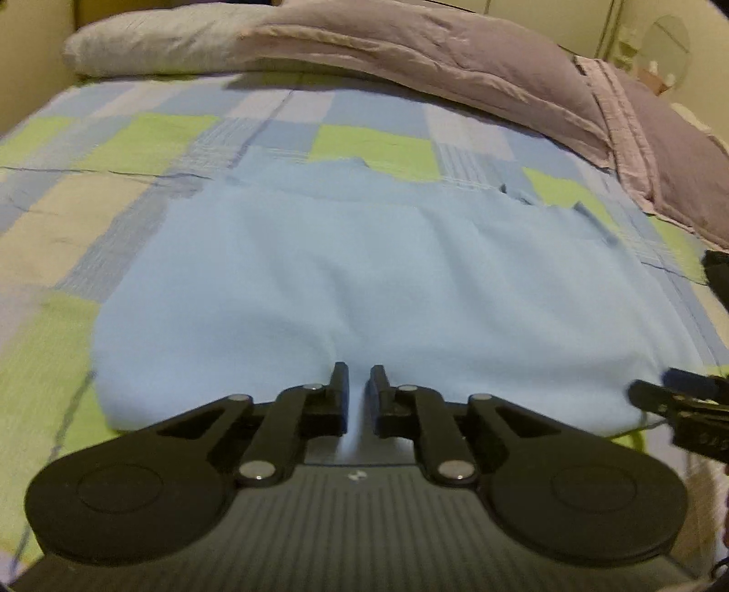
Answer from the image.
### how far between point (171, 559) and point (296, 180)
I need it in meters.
0.290 m

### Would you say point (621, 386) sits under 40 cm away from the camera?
yes

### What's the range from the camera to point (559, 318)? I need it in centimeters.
20.4 cm

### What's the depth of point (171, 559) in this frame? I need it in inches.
1.4 in

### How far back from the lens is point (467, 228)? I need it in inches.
10.0 in

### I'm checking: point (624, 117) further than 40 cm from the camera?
yes

